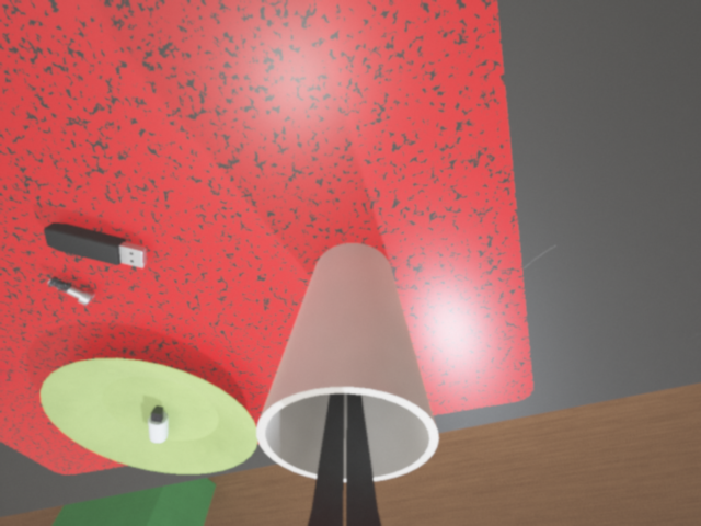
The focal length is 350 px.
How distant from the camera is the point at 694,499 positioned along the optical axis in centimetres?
186.0

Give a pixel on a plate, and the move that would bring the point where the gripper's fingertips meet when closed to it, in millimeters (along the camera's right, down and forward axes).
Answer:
[124, 406], offset (-185, 70, 140)

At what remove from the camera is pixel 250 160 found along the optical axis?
0.554ft

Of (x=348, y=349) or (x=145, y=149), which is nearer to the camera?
(x=348, y=349)

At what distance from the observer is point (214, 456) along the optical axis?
31.7 cm

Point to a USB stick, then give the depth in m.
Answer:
(93, 244), 0.188 m

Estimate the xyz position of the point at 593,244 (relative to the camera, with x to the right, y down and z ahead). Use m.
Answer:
(0.133, -0.010, 0.192)

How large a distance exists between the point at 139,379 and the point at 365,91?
261mm

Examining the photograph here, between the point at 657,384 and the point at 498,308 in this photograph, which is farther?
the point at 657,384

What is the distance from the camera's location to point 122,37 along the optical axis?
0.141m

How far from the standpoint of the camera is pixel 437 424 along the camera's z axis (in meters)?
0.299

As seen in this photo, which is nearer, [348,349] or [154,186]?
[348,349]

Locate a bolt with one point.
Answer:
(72, 289)

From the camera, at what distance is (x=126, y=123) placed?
16.0cm

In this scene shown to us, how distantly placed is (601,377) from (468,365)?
100 millimetres

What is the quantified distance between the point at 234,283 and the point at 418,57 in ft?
0.509

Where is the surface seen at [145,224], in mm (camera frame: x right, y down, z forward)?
(-113, -21, 191)

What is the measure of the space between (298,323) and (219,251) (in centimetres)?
7.9

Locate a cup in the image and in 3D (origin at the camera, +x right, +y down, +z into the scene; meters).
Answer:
(349, 357), at (0.000, 0.032, 0.119)

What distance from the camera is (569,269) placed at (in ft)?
0.661

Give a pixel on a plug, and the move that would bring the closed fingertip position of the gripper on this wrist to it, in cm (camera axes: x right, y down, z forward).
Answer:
(158,424), offset (-15.3, 8.2, 13.3)

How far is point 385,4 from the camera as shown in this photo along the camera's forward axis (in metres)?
0.132
